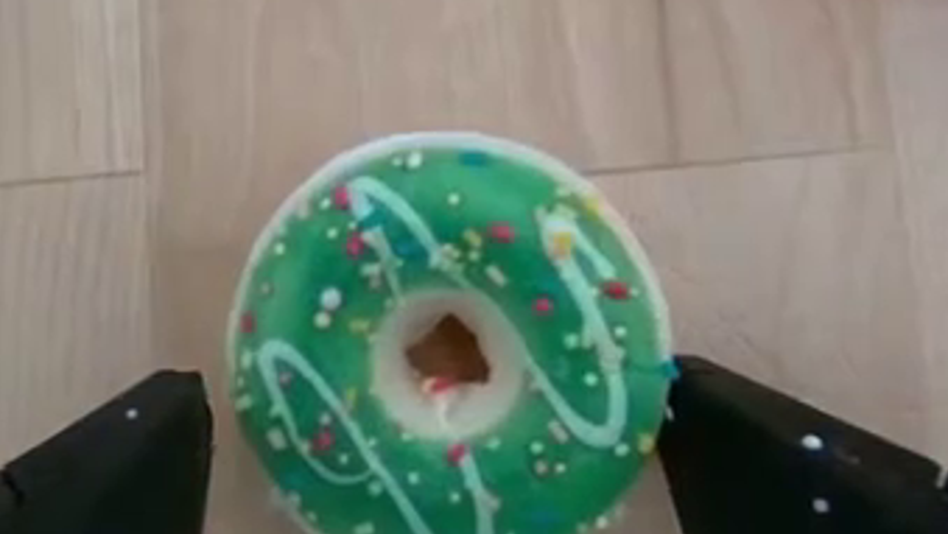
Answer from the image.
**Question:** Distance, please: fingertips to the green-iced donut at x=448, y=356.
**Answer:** 0.013 m

